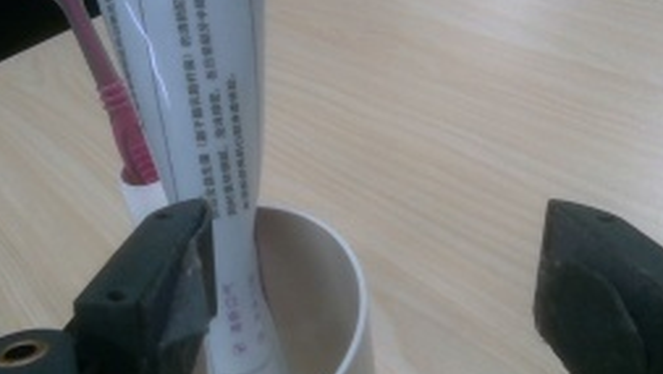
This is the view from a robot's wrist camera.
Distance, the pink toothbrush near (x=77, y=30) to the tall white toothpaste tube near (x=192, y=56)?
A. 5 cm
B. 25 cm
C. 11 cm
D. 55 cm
A
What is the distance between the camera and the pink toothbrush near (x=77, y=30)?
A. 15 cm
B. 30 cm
A
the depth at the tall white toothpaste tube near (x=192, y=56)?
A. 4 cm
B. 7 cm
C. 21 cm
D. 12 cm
D
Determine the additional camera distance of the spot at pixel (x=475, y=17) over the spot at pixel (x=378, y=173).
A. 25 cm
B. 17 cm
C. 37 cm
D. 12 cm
D
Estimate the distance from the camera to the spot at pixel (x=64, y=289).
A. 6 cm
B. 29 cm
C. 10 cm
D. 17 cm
B
